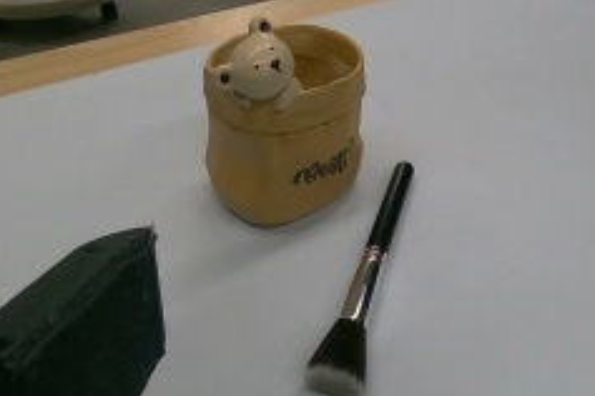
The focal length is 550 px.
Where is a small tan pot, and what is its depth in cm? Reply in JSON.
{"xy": [282, 154], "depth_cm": 25.6}
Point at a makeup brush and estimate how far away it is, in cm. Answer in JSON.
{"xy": [335, 364], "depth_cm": 21.4}
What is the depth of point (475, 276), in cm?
27.0
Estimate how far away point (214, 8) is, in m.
1.878
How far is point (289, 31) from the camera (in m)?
0.285
